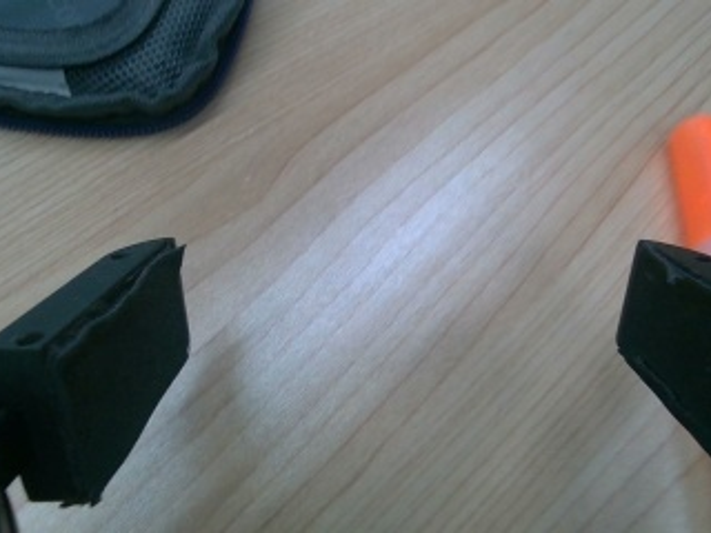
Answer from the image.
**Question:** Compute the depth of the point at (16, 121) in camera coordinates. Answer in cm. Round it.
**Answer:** 14

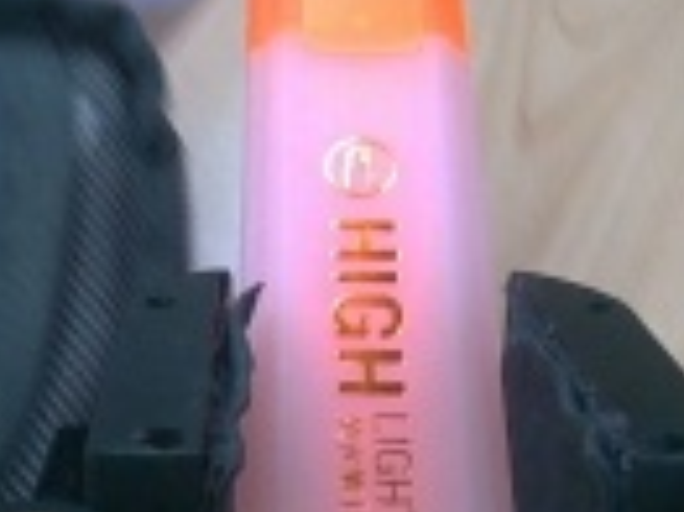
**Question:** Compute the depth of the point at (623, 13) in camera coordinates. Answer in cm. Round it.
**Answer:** 24

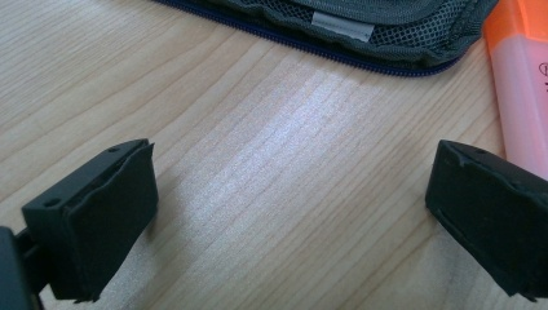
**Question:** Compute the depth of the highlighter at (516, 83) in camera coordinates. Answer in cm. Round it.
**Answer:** 11

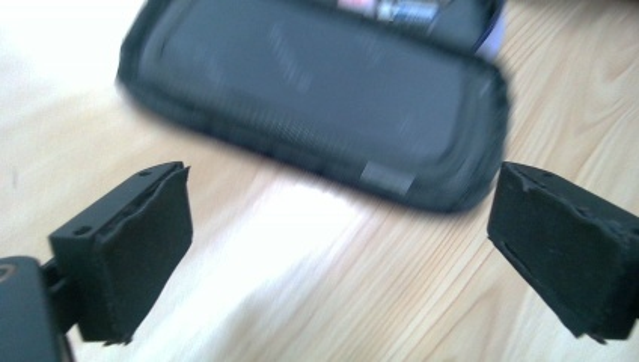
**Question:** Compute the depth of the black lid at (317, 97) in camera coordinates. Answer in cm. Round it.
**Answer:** 18

